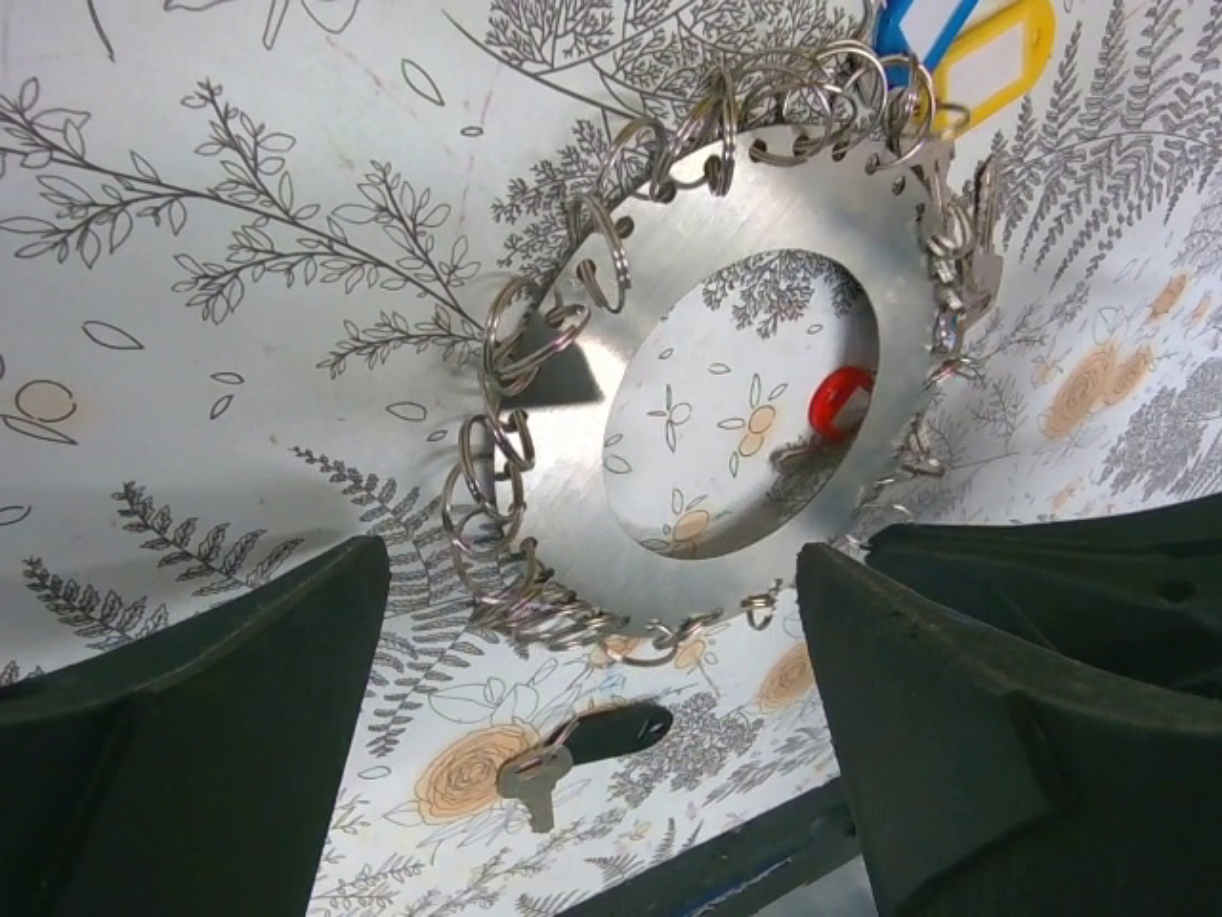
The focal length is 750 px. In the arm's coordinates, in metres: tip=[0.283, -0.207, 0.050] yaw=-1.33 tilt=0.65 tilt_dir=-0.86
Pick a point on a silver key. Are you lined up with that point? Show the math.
Silver key: at (527, 778)
Where the gripper would land if lowered vertically: (511, 477)
Gap right in the picture: about -0.002 m
Gap up in the picture: about -0.118 m
Picture right, in the arm's axes = (cos(yaw), sin(yaw)) = (cos(-1.33), sin(-1.33)) = (0.238, -0.971)
Picture up, in the arm's axes = (-sin(yaw), cos(yaw)) = (0.971, 0.238)
Move = gap right * picture right + gap up * picture up = -0.002 * (0.238, -0.971) + (-0.118) * (0.971, 0.238) = (-0.115, -0.026) m
New position = tip + move = (0.283, -0.207) + (-0.115, -0.026) = (0.168, -0.233) m
Distance to move = sqrt((-0.115)^2 + (-0.026)^2) = 0.118 m
Lined up (within 0.02 m)? 0.118 >= 0.02, so no
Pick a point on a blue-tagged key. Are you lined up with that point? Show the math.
Blue-tagged key: at (927, 33)
Where the gripper would land if lowered vertically: (511, 477)
Gap right in the picture: about 0.107 m
Gap up in the picture: about 0.085 m
Picture right, in the arm's axes = (cos(yaw), sin(yaw)) = (cos(-1.33), sin(-1.33)) = (0.238, -0.971)
Picture up, in the arm's axes = (-sin(yaw), cos(yaw)) = (0.971, 0.238)
Move = gap right * picture right + gap up * picture up = 0.107 * (0.238, -0.971) + 0.085 * (0.971, 0.238) = (0.108, -0.084) m
New position = tip + move = (0.283, -0.207) + (0.108, -0.084) = (0.391, -0.291) m
Distance to move = sqrt(0.108^2 + (-0.084)^2) = 0.137 m
Lined up (within 0.02 m)? 0.137 >= 0.02, so no
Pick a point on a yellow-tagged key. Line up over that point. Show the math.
Yellow-tagged key: at (995, 62)
Where the gripper would land if lowered vertically: (511, 477)
Gap right in the picture: about 0.137 m
Gap up in the picture: about 0.077 m
Picture right, in the arm's axes = (cos(yaw), sin(yaw)) = (cos(-1.33), sin(-1.33)) = (0.238, -0.971)
Picture up, in the arm's axes = (-sin(yaw), cos(yaw)) = (0.971, 0.238)
Move = gap right * picture right + gap up * picture up = 0.137 * (0.238, -0.971) + 0.077 * (0.971, 0.238) = (0.107, -0.115) m
New position = tip + move = (0.283, -0.207) + (0.107, -0.115) = (0.390, -0.322) m
Distance to move = sqrt(0.107^2 + (-0.115)^2) = 0.157 m
Already lined up (within 0.02 m)? 0.157 >= 0.02, so no
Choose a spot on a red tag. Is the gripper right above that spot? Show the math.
Red tag: at (842, 400)
Where the gripper would land if lowered vertically: (511, 477)
Gap right in the picture: about 0.109 m
Gap up in the picture: about -0.012 m, after correcting for the viewing angle (in raw pixels, the point is above the landing spot)
Picture right, in the arm's axes = (cos(yaw), sin(yaw)) = (cos(-1.33), sin(-1.33)) = (0.238, -0.971)
Picture up, in the arm's axes = (-sin(yaw), cos(yaw)) = (0.971, 0.238)
Move = gap right * picture right + gap up * picture up = 0.109 * (0.238, -0.971) + (-0.012) * (0.971, 0.238) = (0.014, -0.109) m
New position = tip + move = (0.283, -0.207) + (0.014, -0.109) = (0.297, -0.316) m
Distance to move = sqrt(0.014^2 + (-0.109)^2) = 0.110 m
Lined up (within 0.02 m)? 0.110 >= 0.02, so no
